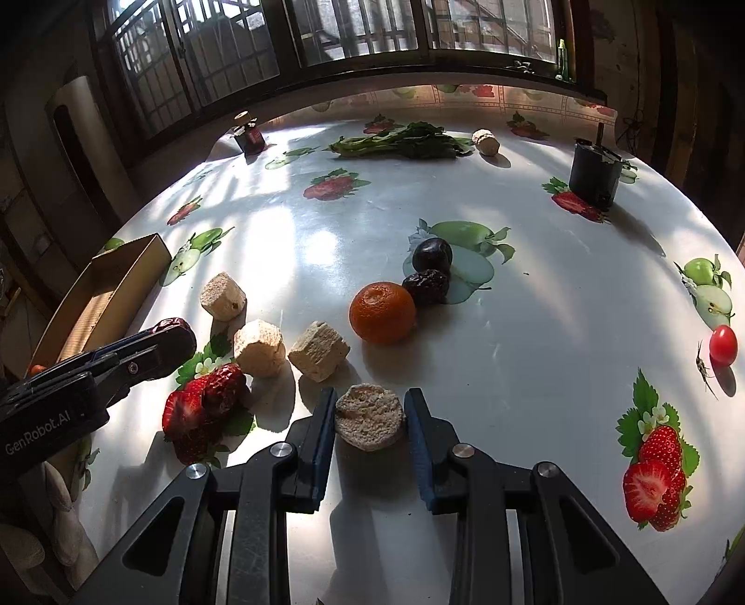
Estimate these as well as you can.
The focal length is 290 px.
true width of the mandarin located at (381, 312): 0.033 m.
